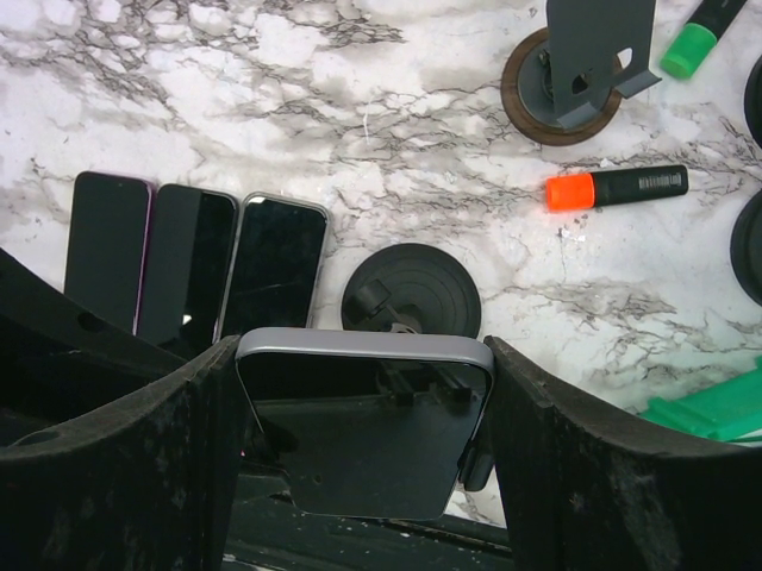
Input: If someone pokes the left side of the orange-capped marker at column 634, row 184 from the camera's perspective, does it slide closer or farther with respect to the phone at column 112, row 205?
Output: farther
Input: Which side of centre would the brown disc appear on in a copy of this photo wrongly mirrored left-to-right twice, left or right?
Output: right
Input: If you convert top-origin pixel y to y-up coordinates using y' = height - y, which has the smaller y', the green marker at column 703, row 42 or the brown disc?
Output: the brown disc
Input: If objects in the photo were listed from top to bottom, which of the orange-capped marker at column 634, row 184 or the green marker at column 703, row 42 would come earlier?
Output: the green marker
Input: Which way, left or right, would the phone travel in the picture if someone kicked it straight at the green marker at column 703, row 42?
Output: right
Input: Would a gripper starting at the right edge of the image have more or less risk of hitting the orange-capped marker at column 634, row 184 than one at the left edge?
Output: more
